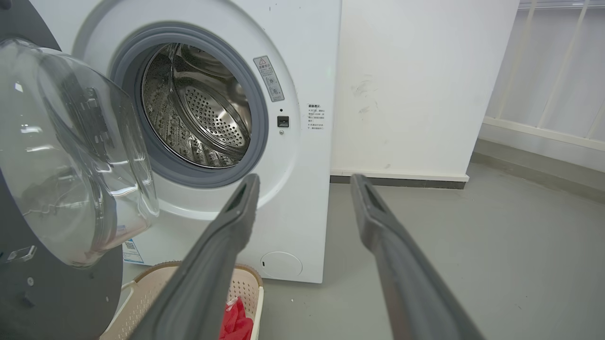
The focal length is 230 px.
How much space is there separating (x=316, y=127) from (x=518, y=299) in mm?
752

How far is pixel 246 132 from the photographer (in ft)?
2.906

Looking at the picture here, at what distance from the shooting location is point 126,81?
47.7 centimetres

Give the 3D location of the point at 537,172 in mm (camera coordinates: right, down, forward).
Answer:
(1229, 26, 1154)

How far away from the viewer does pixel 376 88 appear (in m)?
0.946

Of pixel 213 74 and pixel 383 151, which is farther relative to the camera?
pixel 383 151

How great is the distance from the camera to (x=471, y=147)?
1.006 metres

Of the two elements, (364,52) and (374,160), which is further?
(374,160)

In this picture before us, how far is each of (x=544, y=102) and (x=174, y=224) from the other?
6.028 feet

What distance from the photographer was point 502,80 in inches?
48.12

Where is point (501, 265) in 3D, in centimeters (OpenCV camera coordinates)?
(64.3, 31.4, 71.6)

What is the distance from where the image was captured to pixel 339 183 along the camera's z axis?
45.88 inches

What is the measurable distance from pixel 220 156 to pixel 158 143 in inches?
11.65

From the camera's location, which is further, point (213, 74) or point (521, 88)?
point (521, 88)

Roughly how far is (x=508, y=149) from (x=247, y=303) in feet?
5.452

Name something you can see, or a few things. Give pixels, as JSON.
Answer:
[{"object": "clear glass bowl", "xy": [71, 155]}]

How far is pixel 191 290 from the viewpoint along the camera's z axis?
62 mm

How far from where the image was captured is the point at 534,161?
49.11 inches
